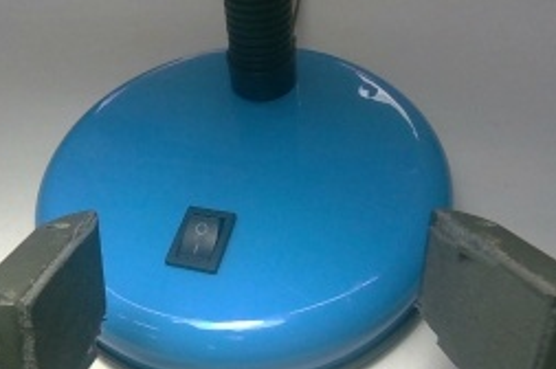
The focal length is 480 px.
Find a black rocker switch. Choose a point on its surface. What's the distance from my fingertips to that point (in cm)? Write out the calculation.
Where the fingertips would meet: at (265, 282), depth ≈ 11.2 cm
Black rocker switch: at (201, 240), depth ≈ 13.6 cm
Forward = object depth - fingertip depth = 13.6 - 11.2 = 2.4 cm
Right of the fingertips ≈ -1.6 cm
Down from the fingertips ≈ -1.0 cm
Straight-line distance = sqrt(forward^2 + right^2 + down^2) = sqrt(2.4^2 + (-1.6)^2 + (-1.0)^2) = 3.1 cm
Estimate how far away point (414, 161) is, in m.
0.148
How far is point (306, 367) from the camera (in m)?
0.126
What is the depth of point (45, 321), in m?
0.073
